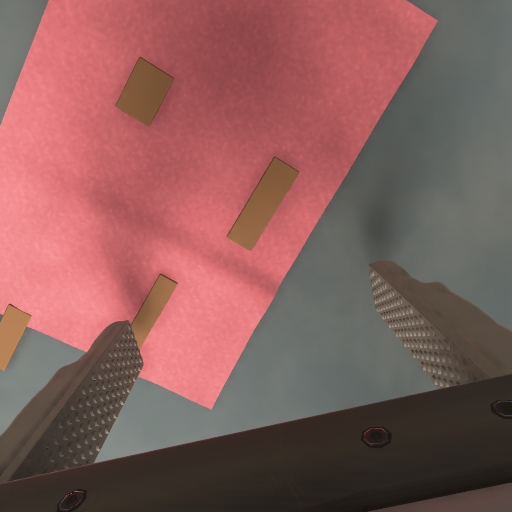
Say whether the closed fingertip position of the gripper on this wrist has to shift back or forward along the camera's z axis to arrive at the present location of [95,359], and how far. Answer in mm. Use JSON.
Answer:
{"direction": "back", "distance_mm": 36}

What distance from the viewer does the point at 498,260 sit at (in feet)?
0.659

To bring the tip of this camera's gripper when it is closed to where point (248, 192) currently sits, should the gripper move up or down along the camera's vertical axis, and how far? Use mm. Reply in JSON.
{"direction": "up", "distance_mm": 58}

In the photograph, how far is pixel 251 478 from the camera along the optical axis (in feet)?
0.200

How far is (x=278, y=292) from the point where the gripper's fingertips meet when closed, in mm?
25

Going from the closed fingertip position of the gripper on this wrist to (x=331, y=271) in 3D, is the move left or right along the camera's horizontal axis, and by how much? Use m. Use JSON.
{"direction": "right", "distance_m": 0.039}

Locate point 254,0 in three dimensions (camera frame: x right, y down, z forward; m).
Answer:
(-0.001, -0.109, 0.171)

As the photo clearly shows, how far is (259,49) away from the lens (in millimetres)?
176

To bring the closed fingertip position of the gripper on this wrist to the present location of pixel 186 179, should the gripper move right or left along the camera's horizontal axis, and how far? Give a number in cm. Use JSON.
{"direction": "left", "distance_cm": 3.1}

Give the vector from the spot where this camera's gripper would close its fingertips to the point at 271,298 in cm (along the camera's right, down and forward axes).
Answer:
(0.9, -0.6, 1.5)

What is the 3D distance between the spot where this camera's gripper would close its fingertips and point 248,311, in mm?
18

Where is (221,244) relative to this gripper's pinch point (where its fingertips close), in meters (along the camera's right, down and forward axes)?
(-0.015, -0.033, 0.013)

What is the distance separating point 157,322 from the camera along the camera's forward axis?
0.206 m

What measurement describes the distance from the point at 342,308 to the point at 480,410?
0.470 feet

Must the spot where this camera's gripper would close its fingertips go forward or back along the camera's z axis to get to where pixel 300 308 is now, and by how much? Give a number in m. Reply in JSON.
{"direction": "forward", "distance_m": 0.022}

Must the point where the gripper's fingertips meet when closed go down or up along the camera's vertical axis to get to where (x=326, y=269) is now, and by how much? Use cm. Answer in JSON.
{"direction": "up", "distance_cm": 2.1}

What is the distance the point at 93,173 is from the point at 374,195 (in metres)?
0.134

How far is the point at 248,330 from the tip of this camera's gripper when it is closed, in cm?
2.4

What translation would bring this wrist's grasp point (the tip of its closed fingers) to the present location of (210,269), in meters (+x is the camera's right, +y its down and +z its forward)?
(-0.021, -0.021, 0.012)

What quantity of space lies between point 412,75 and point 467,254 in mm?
90
